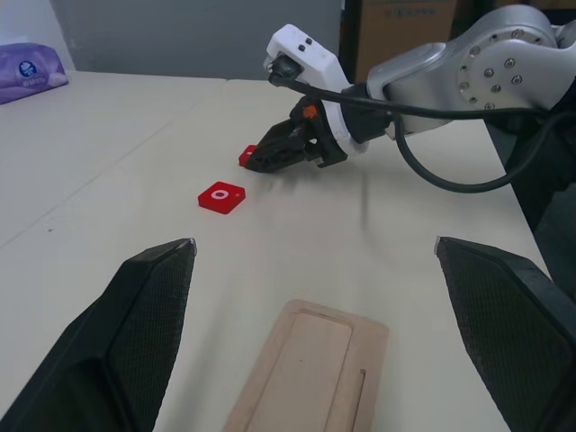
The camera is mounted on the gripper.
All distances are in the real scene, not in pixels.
The direct distance between the point at (x=504, y=400) and the point at (x=175, y=320) works out to 8 cm.
The estimated depth of the point at (x=175, y=320) from the camera is 9 cm.
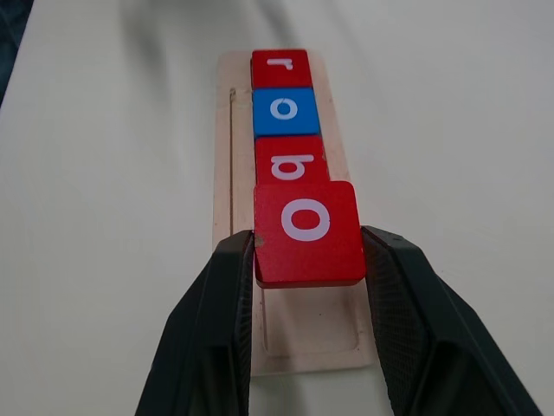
The direct distance between the point at (x=312, y=271) and the point at (x=205, y=191) works out to 9 cm.
The estimated depth of the point at (x=312, y=271) from the camera is 9 cm.
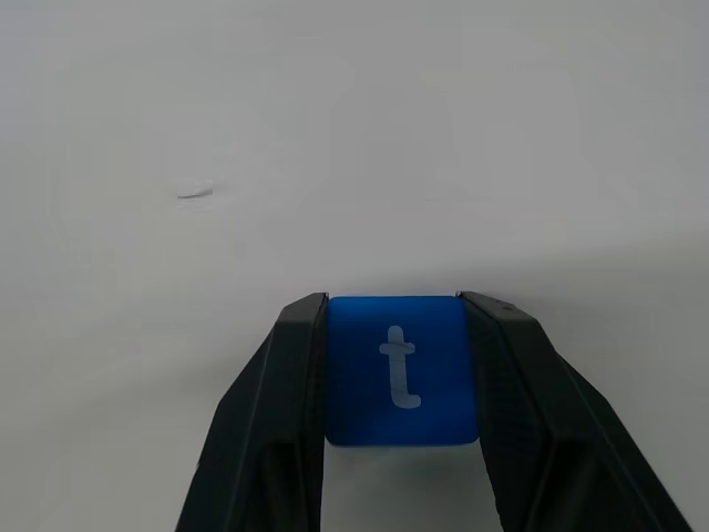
The direct distance between the point at (x=369, y=368) and the point at (x=538, y=341) works out to 3 cm.
The estimated depth of the point at (x=485, y=398) from the camera is 8 cm.
